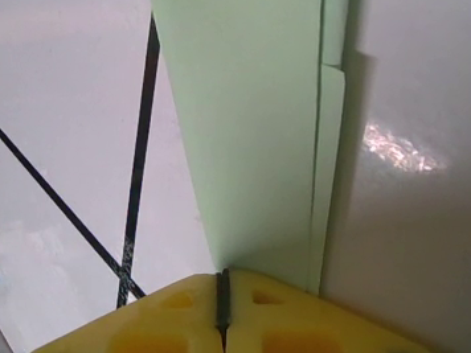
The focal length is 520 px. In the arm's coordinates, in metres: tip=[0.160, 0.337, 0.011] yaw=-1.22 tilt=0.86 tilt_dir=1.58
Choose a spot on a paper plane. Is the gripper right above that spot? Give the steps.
Paper plane: pixel (241, 52)
Spot straight below the gripper: (242, 293)
Gap right in the picture ≈ 0.004 m
Gap up in the picture ≈ 0.045 m
Picture right, in the arm's axes = (cos(yaw), sin(yaw)) = (cos(-1.22), sin(-1.22)) = (0.344, -0.939)
Picture up, in the arm's axes = (-sin(yaw), cos(yaw)) = (0.939, 0.344)
Move = gap right * picture right + gap up * picture up = 0.004 * (0.344, -0.939) + 0.045 * (0.939, 0.344) = (0.044, 0.012) m
Target = tip + move = (0.160, 0.337) + (0.044, 0.012) = (0.204, 0.349) m
Distance to move = sqrt(0.044^2 + 0.012^2) = 0.046 m
Lined up (within 0.02 m)? 0.046 >= 0.02, so no
